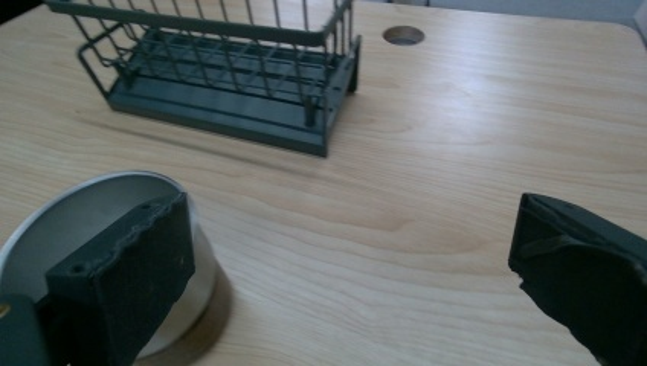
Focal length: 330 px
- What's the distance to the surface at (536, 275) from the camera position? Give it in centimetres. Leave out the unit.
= 7.7
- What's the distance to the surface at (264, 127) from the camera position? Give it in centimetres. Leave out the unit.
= 27.9
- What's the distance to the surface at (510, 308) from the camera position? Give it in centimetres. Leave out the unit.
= 19.0
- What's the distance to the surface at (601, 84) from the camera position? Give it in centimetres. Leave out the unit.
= 31.6
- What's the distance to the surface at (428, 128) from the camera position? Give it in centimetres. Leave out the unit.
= 28.9
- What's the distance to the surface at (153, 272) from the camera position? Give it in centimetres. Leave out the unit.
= 7.0
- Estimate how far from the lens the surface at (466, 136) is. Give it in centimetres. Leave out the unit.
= 28.0
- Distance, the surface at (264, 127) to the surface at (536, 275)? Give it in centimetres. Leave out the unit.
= 23.5
